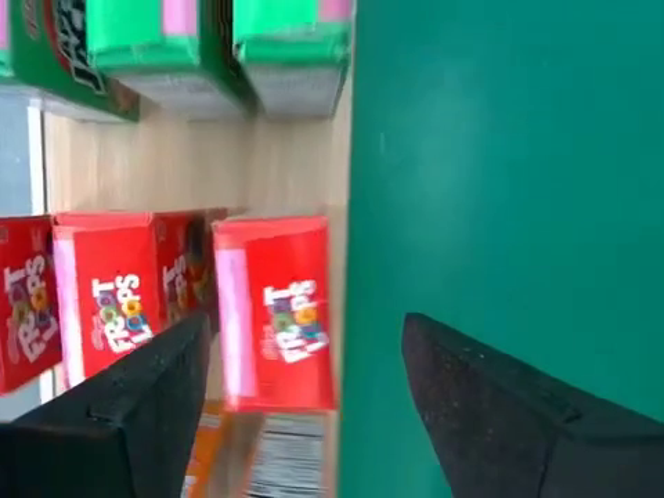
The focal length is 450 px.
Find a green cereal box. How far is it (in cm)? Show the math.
Location: (292, 33)
Edges: (238, 58), (349, 58)
Apparent span = 349 - 238 = 111 px
True span ≈ 3.8 cm
Distance from the camera = focal length · true span / apparent span = 450 · 3.8 / 111 = 15.4 cm
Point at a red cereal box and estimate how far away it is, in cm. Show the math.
Location: (270, 249)
Edges: (270, 217), (278, 409)
Apparent span = √((278 - 270)² + (409 - 217)²) = 192 px
True span ≈ 7.1 cm
Distance from the camera = focal length · true span / apparent span = 450 · 7.1 / 192 = 16.6 cm
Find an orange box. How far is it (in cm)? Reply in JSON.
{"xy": [215, 421], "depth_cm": 27.0}
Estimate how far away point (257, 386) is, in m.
0.16
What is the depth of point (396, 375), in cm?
32.5
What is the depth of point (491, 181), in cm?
30.0
